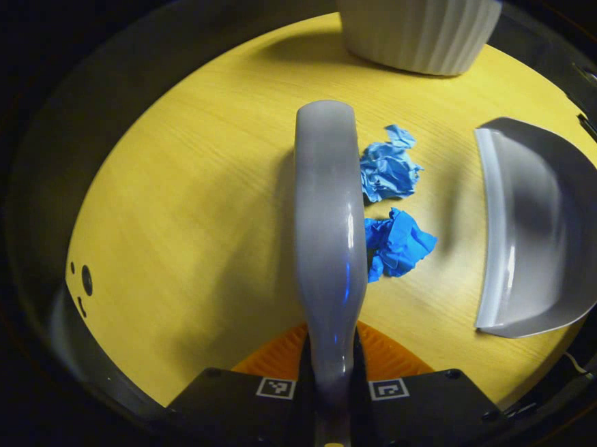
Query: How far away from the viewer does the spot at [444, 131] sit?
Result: 17.0 cm
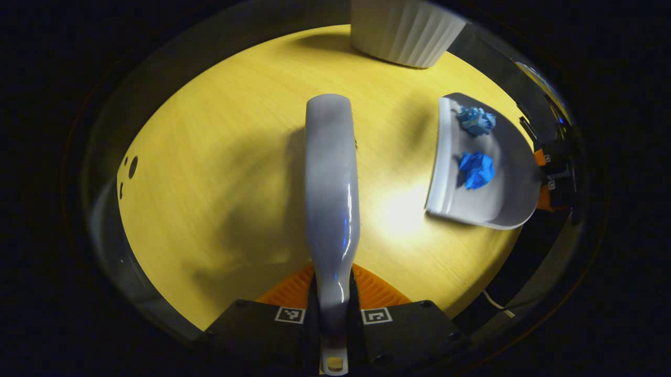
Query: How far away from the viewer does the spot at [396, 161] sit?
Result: 17.7 cm
